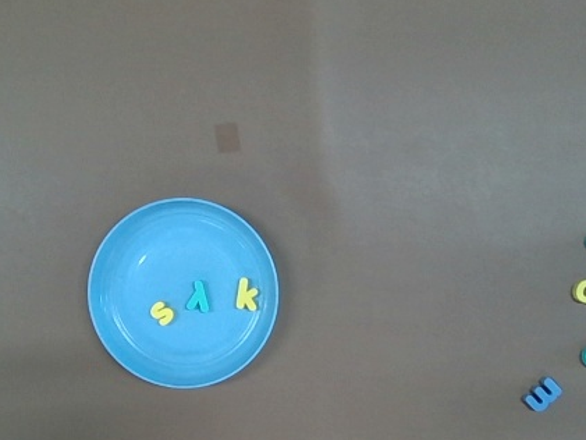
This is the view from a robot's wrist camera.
Verify: width of the blue plate located at (x=174, y=245) > 0.1 m?
1. Yes
2. No
1.
